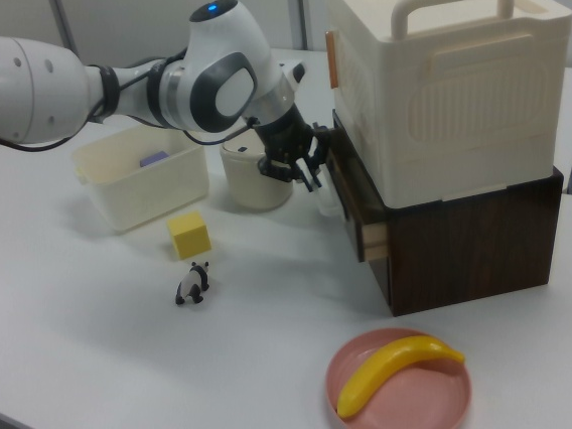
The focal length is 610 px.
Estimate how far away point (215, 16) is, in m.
0.78
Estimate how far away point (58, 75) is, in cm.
60.7
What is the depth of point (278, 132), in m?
0.91
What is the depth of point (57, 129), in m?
0.62
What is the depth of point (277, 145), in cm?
92.6
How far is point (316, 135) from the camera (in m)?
0.97
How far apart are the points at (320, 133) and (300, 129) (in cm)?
5.4
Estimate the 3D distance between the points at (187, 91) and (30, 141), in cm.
21.5
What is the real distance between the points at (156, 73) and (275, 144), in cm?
21.1
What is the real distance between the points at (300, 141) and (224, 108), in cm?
20.8
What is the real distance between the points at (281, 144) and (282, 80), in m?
0.10
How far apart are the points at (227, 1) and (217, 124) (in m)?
0.17
